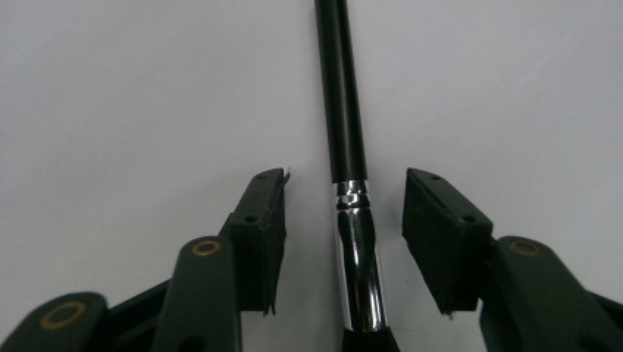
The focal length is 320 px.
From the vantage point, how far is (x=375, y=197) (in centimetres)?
11.2

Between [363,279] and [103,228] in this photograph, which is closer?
[363,279]

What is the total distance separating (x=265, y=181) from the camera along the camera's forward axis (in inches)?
3.37

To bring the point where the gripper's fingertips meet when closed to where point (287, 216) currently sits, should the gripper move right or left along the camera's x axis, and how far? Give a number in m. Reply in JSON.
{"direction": "left", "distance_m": 0.018}

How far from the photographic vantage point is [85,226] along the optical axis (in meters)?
0.108

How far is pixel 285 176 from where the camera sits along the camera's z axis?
0.366ft

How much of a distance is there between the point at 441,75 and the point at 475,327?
9.0 centimetres

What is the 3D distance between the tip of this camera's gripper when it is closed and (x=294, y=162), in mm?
20

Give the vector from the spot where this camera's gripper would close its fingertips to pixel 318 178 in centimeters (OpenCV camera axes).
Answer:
(-0.7, -0.7, -0.1)

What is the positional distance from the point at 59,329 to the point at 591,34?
184 millimetres

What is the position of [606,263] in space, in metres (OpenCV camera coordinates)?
(0.105, 0.031, 0.113)

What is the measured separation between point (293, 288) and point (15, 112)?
115 mm

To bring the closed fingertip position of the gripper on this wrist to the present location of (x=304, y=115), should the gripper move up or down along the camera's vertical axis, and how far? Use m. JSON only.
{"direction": "up", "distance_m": 0.029}

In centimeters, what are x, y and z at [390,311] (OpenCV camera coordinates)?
(2.7, 4.6, 10.8)

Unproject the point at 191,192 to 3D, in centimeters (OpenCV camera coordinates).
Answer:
(-4.2, 0.6, 11.0)

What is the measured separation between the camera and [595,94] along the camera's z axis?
0.121 metres

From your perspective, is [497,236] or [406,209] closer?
[406,209]

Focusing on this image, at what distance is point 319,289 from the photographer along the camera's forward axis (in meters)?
0.108

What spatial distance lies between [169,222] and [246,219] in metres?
0.053

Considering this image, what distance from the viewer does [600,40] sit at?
0.123m

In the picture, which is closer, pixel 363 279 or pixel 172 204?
pixel 363 279

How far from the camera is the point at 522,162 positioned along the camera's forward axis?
116mm

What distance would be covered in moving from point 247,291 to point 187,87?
80mm

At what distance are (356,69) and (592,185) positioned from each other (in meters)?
0.097

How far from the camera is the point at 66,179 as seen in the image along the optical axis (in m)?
0.109
